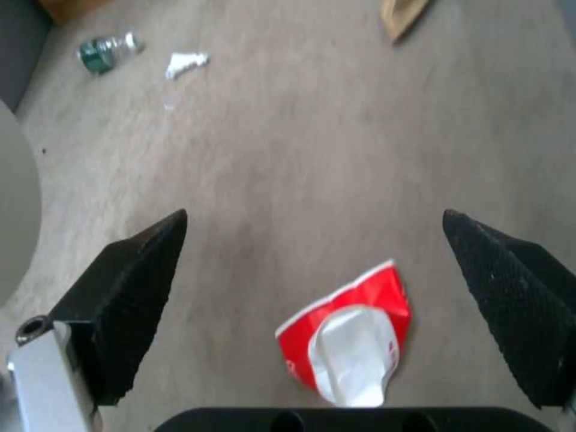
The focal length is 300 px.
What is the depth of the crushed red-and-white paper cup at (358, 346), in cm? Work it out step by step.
True size ≈ 13.3 cm
Edge pixels: (300, 380), (410, 316)
Apparent size = √((410 - 300)² + (380 - 316)²) = 127 px
Distance = focal length × true size / apparent size = 300 × 13.3 / 127 = 31.4 cm
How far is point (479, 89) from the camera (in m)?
0.407
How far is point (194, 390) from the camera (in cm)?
37.5
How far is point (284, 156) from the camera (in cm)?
47.5
